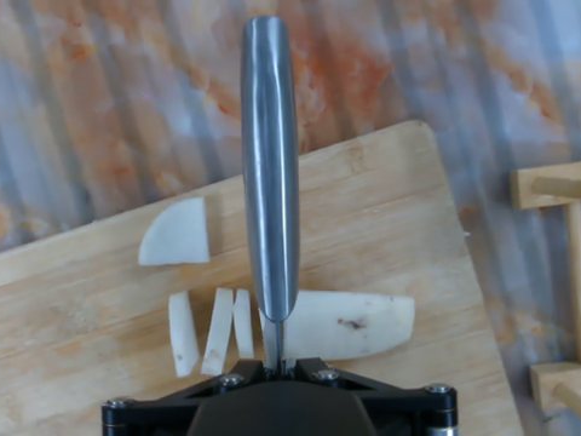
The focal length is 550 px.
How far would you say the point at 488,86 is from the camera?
1.016 feet

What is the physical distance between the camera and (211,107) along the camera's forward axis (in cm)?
31.9

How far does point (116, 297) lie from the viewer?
1.022 ft

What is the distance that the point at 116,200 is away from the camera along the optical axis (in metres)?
0.325

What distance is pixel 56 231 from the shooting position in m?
0.328

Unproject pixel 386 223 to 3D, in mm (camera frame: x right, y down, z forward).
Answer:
(53, 3, 301)

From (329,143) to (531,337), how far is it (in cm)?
16.2

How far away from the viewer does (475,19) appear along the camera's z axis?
308 millimetres

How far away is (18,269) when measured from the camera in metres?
0.314

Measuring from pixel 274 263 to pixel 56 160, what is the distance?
0.703 feet

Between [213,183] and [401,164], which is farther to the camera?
[213,183]

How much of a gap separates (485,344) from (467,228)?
0.065m

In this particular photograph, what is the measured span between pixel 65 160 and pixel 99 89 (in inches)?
1.85

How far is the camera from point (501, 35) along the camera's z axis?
1.009 feet

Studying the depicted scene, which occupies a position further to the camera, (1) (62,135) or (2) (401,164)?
(1) (62,135)

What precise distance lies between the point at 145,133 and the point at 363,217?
13.6 centimetres

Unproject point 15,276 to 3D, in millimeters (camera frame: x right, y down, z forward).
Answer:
(-159, 34, 314)

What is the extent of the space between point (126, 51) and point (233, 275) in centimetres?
14.4

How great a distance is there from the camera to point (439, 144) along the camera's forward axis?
31.3cm

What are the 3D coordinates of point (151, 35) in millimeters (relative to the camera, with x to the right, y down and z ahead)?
(-80, -105, 318)

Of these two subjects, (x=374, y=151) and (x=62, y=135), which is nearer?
(x=374, y=151)
